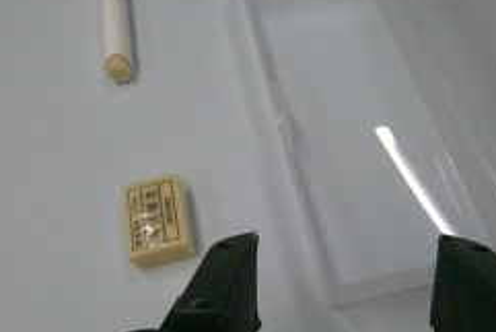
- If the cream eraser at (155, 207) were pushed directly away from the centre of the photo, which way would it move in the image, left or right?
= left
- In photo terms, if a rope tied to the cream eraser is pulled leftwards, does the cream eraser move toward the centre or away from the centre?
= away from the centre
